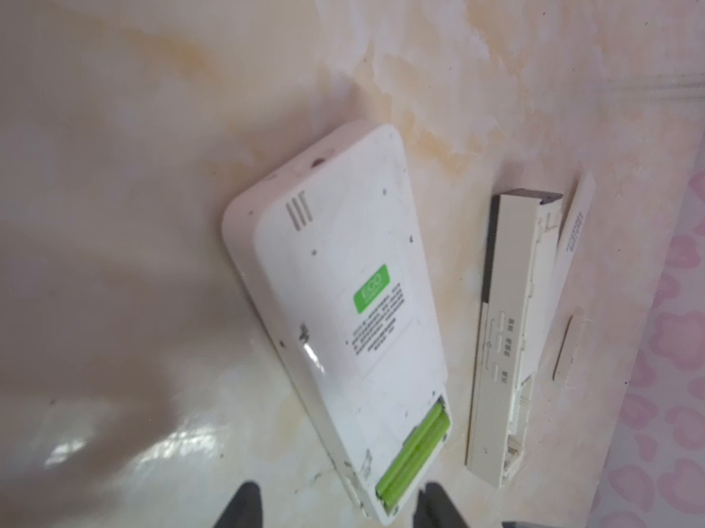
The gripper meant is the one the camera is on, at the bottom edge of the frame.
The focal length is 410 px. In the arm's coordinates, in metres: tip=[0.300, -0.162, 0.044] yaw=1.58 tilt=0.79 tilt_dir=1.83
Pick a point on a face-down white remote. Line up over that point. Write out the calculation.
Face-down white remote: at (339, 262)
Spot straight below the gripper: (243, 431)
Offset right in the picture ≈ 0.020 m
Offset up in the picture ≈ 0.048 m
Picture right, in the arm's axes = (cos(yaw), sin(yaw)) = (cos(1.58), sin(1.58)) = (-0.009, 1.000)
Picture up, in the arm's axes = (-sin(yaw), cos(yaw)) = (-1.000, -0.009)
Move = offset right × picture right + offset up × picture up = 0.020 × (-0.009, 1.000) + 0.048 × (-1.000, -0.009) = (-0.048, 0.020) m
Goal = tip + move = (0.300, -0.162) + (-0.048, 0.020) = (0.252, -0.142) m
Length of the move = √((-0.048)² + 0.020²) = 0.052 m
Lined up before the move (within 0.02 m)? 0.052 ≥ 0.02, so no
